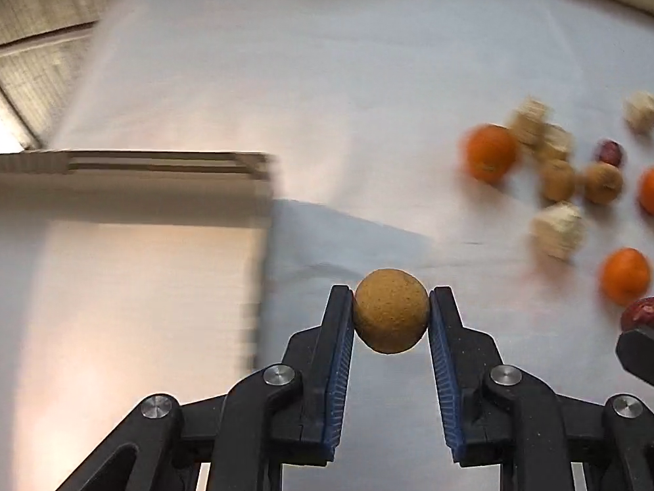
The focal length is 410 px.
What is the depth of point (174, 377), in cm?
15.7
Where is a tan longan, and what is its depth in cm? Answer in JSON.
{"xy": [392, 311], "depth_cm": 10.7}
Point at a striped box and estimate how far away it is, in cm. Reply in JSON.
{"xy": [98, 168], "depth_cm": 17.9}
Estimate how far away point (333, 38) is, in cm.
28.0
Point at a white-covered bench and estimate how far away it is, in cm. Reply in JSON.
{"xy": [327, 70], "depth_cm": 26.2}
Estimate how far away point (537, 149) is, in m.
0.240
